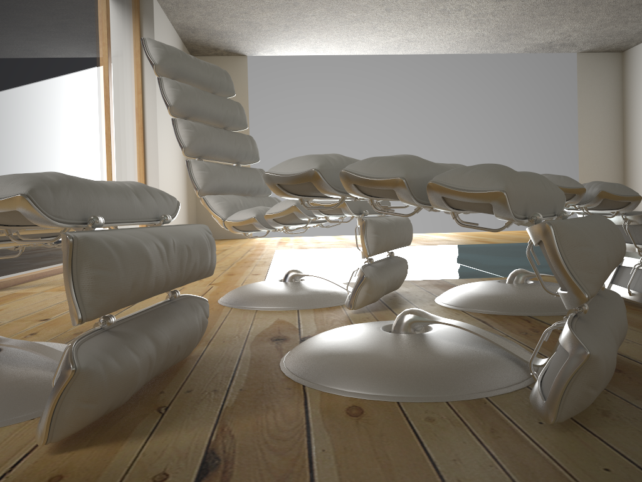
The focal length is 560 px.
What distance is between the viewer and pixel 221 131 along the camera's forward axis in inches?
85.2

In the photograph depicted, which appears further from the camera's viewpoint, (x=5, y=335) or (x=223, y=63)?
(x=223, y=63)

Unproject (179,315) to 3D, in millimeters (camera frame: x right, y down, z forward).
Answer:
(-285, 183, 1119)

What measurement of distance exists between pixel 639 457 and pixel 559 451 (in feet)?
0.31

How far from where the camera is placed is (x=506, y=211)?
0.83 metres

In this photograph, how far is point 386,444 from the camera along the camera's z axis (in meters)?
0.76

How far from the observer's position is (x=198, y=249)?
1.11 m

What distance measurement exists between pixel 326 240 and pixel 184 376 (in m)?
5.40

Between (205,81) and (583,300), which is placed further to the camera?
(205,81)

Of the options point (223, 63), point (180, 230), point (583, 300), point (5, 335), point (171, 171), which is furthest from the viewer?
point (223, 63)

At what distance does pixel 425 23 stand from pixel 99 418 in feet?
20.6

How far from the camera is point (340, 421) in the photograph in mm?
851

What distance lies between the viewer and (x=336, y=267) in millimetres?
3216

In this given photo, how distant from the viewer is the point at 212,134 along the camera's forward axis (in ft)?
6.80

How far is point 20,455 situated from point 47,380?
23cm

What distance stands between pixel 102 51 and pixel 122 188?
367 centimetres

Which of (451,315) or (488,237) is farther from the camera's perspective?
(488,237)

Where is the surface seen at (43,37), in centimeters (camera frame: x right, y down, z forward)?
(-160, -108, 321)

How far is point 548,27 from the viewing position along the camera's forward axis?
21.7ft

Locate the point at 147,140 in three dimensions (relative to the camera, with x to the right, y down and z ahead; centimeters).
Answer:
(-167, -80, 534)

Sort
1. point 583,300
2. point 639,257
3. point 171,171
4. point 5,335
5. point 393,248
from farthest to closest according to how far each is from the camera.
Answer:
point 171,171 > point 639,257 > point 393,248 > point 5,335 > point 583,300

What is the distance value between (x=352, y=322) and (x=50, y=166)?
2436 millimetres

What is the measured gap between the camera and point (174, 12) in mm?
5814
